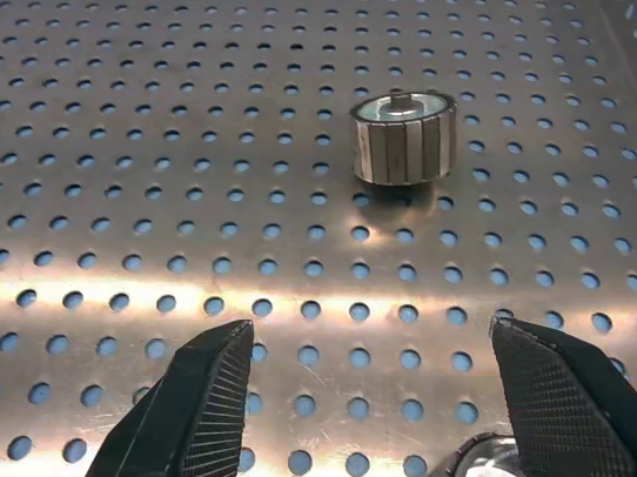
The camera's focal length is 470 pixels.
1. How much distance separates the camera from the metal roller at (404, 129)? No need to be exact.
Approximately 15cm
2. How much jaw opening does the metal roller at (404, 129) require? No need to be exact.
Approximately 3cm
